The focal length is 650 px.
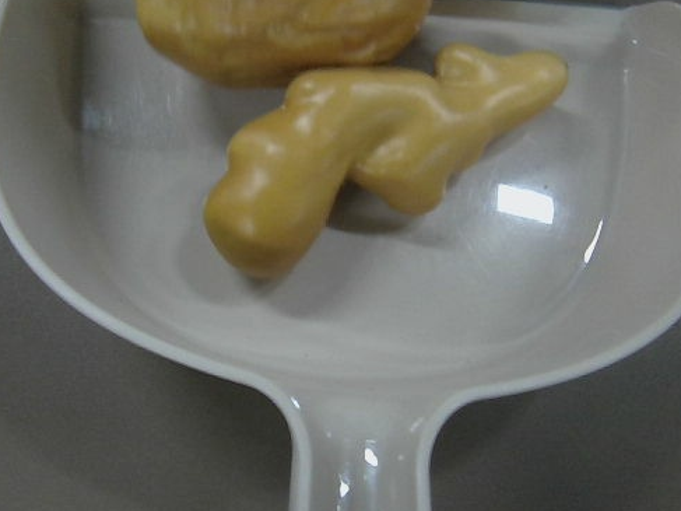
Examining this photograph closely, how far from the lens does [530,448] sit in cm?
21.1

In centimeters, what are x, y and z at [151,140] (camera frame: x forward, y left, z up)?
(22.7, 6.6, 4.0)

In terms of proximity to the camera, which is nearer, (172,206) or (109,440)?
(109,440)

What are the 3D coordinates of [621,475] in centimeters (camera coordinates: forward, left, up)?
(21.2, -9.1, -7.2)

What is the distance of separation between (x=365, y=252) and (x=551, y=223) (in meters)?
0.067

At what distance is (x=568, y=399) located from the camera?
8.55 inches

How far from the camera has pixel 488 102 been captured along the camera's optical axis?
8.17 inches

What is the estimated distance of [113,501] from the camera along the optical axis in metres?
0.193

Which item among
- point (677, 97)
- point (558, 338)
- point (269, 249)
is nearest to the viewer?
point (269, 249)

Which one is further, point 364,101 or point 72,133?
point 72,133

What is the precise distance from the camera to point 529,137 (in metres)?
0.242

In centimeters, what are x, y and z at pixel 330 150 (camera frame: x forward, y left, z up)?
(18.9, 0.3, 3.0)

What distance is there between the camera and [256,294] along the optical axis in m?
0.214

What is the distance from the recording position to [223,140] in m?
0.229

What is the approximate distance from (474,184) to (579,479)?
105 millimetres

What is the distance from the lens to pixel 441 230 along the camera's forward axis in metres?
0.228

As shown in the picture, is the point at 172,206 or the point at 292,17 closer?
the point at 292,17

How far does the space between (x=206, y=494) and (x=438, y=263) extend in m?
0.106

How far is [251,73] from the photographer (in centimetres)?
19.9

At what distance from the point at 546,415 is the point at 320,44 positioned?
0.138 meters

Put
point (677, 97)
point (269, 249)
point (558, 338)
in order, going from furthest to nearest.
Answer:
1. point (677, 97)
2. point (558, 338)
3. point (269, 249)

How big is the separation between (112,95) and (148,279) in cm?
6.9

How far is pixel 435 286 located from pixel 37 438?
0.136 m
